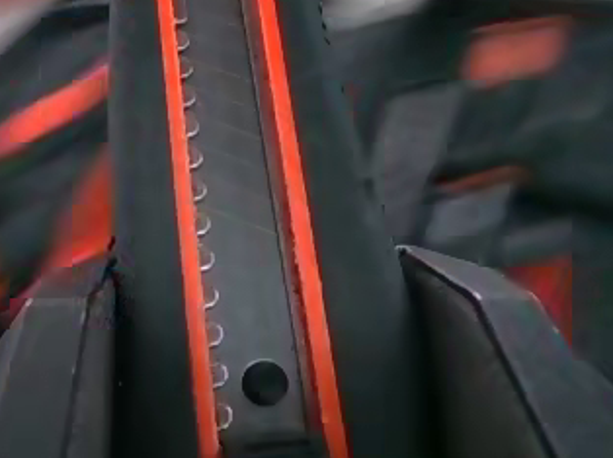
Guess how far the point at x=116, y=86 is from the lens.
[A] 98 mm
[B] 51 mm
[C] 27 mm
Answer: [A]
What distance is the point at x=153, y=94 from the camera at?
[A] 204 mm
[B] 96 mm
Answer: [B]
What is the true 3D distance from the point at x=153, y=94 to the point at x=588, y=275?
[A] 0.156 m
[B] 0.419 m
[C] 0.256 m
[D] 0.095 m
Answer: [A]
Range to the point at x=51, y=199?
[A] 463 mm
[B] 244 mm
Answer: [B]
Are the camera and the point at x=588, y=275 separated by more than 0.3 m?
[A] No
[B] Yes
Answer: [A]
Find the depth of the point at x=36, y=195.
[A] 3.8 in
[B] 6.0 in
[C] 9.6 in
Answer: [C]
